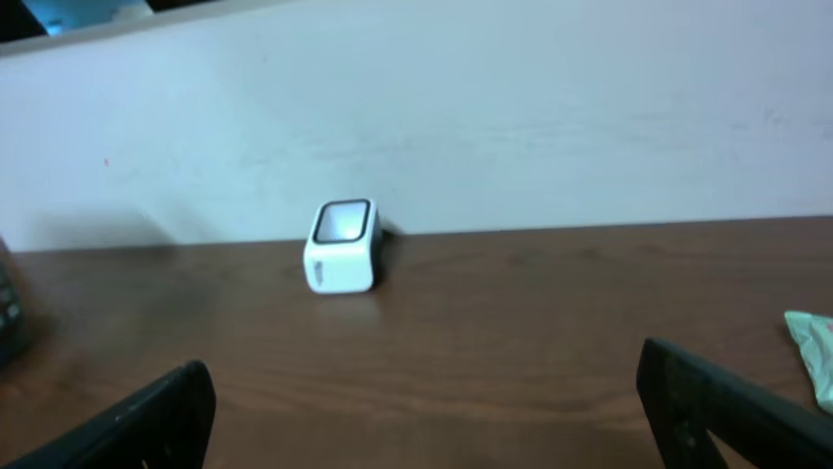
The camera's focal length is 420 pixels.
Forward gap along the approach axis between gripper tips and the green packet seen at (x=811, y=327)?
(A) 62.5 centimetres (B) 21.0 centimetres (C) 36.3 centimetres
B
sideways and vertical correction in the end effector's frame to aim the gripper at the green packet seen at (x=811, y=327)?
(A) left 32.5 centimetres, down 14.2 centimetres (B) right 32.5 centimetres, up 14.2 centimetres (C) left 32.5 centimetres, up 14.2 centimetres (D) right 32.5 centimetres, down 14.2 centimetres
D
